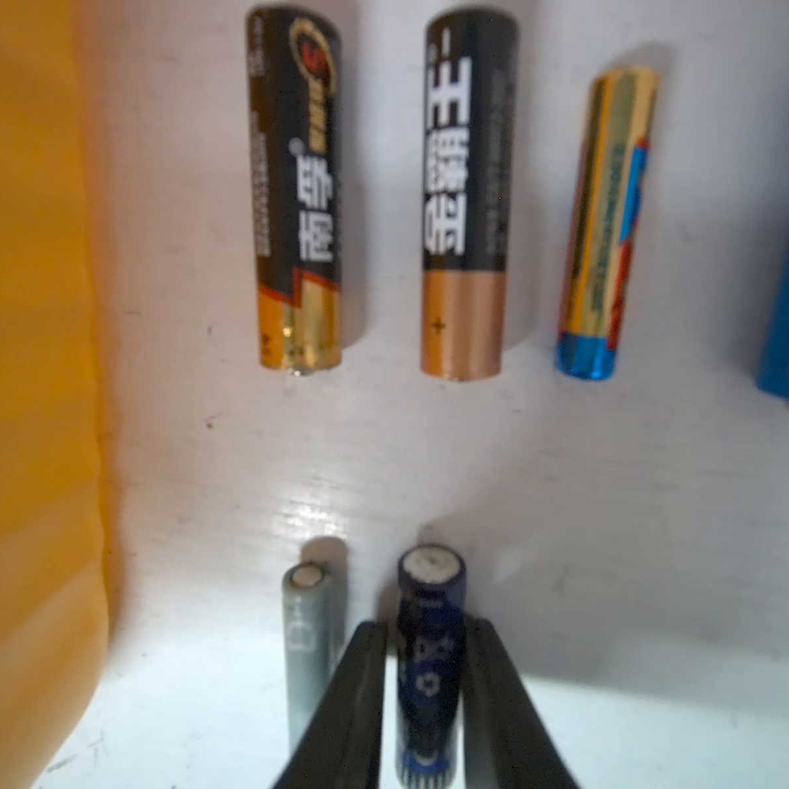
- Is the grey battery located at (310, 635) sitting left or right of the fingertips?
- left
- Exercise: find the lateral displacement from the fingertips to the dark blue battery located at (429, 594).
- right by 0.2cm
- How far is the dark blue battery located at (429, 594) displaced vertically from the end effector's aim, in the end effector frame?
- up by 2.2cm
